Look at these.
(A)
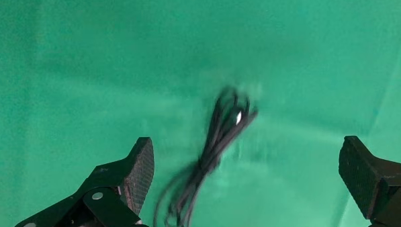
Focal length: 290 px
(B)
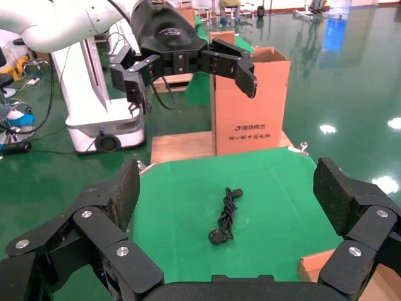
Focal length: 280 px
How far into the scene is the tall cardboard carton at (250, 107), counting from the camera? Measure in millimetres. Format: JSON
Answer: {"estimate_mm": 1506}
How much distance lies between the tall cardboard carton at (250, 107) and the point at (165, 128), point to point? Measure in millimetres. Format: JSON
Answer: {"estimate_mm": 1218}
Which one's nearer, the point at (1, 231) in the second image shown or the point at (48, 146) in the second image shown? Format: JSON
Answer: {"estimate": "point at (1, 231) in the second image shown"}
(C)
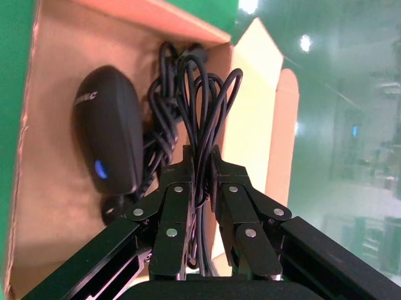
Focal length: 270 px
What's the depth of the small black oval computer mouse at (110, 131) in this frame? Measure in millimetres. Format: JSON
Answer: {"estimate_mm": 205}
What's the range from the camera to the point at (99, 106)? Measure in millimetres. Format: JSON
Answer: {"estimate_mm": 200}
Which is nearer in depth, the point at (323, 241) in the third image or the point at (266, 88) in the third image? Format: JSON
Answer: {"estimate": "point at (323, 241) in the third image"}
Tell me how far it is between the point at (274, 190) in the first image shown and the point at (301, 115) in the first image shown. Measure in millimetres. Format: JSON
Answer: {"estimate_mm": 80}
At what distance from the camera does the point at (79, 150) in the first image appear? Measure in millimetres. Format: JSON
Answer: {"estimate_mm": 253}
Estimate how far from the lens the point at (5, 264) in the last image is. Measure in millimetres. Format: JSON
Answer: {"estimate_mm": 189}
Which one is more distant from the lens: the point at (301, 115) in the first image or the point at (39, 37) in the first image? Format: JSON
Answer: {"estimate": "point at (301, 115) in the first image"}
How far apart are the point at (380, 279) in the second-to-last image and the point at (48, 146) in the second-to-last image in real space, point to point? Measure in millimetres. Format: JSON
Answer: {"estimate_mm": 2682}
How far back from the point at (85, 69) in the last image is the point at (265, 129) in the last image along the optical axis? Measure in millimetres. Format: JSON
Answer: {"estimate_mm": 169}
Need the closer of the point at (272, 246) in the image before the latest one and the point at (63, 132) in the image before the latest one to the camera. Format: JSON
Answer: {"estimate": "point at (272, 246) in the image before the latest one"}
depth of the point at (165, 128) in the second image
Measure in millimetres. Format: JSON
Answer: {"estimate_mm": 2564}
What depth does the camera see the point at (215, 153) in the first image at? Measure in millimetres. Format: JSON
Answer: {"estimate_mm": 270}
